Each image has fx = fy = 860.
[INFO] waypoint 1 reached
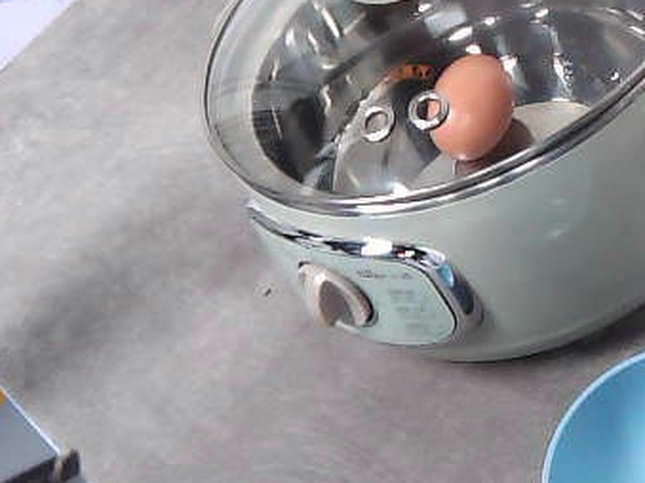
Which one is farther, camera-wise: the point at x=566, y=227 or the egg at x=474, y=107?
The egg at x=474, y=107

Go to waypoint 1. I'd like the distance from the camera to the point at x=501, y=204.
322 millimetres

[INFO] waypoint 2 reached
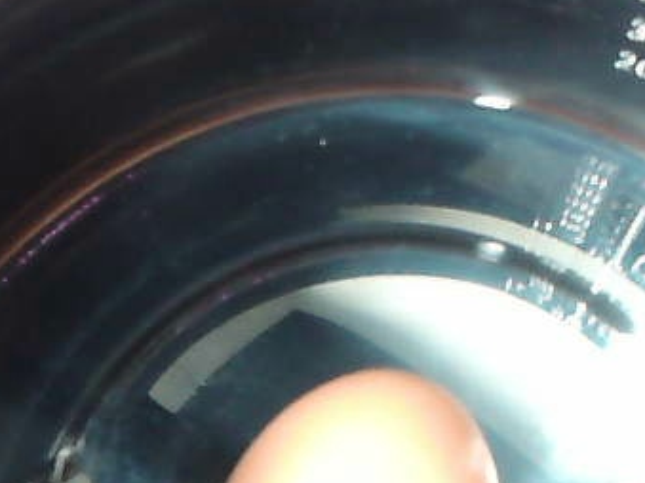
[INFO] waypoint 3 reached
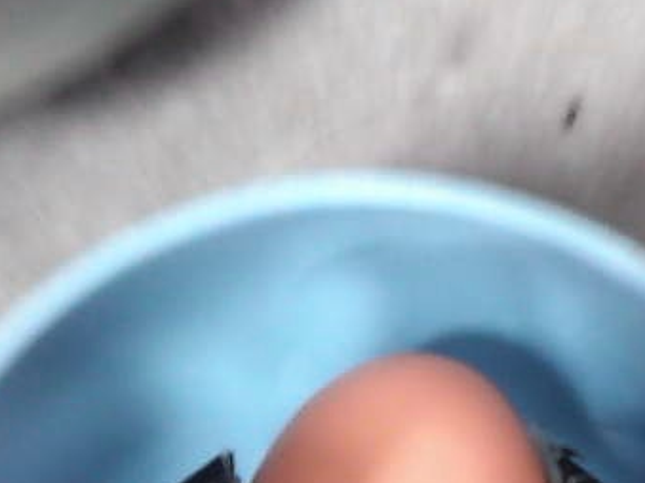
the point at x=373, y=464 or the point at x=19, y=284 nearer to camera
The point at x=373, y=464

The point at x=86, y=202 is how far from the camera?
169 millimetres

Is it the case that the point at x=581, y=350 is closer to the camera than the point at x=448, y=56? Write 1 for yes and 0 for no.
1

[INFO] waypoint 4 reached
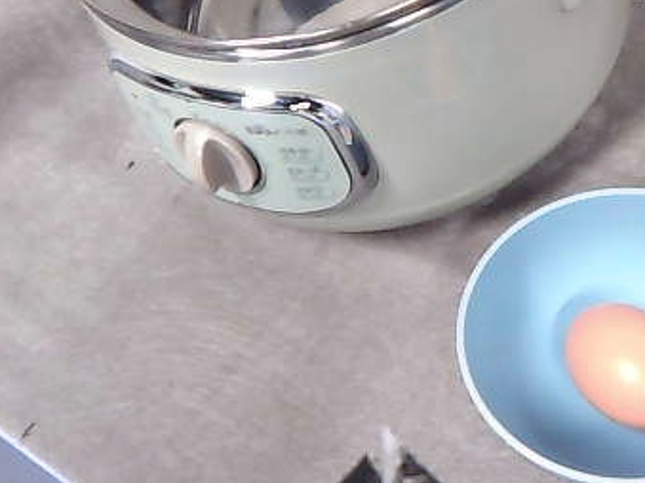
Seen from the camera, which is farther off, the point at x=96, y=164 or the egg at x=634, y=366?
The point at x=96, y=164

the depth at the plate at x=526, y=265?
346 millimetres

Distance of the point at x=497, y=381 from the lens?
330 millimetres

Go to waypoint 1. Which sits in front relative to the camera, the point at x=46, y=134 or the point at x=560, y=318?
The point at x=560, y=318

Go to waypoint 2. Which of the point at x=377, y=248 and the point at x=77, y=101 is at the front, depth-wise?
The point at x=77, y=101

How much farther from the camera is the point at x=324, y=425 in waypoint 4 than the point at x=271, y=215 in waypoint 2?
204 millimetres

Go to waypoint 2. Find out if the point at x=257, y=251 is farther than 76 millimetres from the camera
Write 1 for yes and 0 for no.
1

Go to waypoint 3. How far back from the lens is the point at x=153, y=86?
171 millimetres

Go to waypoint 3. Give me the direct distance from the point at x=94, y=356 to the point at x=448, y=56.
87 millimetres

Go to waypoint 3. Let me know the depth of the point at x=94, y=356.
116 millimetres

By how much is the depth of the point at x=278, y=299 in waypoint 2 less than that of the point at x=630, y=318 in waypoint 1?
228 millimetres

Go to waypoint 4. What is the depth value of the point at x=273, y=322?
415 millimetres

